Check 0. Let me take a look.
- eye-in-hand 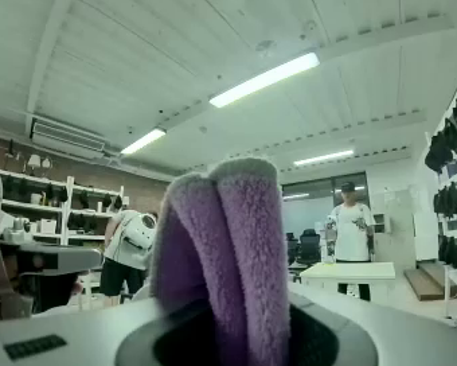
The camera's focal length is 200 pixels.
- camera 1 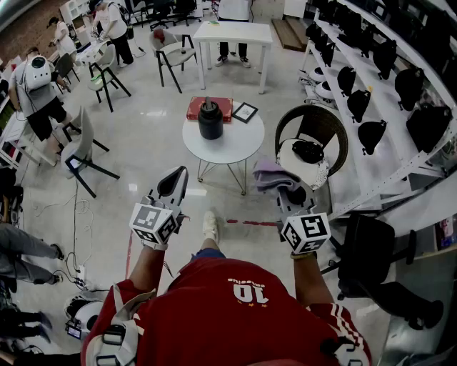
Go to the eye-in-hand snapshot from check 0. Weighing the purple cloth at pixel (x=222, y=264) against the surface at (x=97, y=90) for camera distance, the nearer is the purple cloth at pixel (x=222, y=264).
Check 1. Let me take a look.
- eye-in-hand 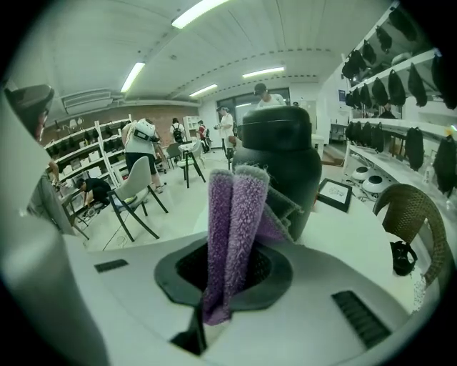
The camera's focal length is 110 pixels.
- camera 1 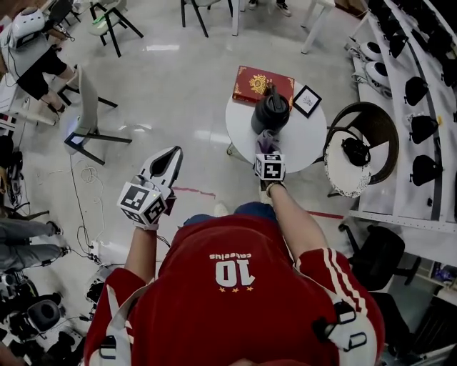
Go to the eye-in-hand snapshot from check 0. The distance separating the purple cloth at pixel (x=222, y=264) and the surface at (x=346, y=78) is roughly 9.1 ft.
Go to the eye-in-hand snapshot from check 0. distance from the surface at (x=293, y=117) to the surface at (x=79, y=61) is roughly 9.9 ft
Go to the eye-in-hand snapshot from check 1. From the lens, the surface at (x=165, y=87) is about 9.2 ft away.
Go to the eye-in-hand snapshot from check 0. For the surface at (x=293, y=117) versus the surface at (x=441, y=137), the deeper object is the surface at (x=293, y=117).
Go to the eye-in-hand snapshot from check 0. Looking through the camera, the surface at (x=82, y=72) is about 6.7 ft away.
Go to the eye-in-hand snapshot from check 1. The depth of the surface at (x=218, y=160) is 11.1 ft.
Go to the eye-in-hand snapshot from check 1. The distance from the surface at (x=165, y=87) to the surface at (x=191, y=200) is 13.5 ft.
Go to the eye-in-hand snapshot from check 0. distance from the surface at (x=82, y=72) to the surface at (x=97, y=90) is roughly 1.2 ft
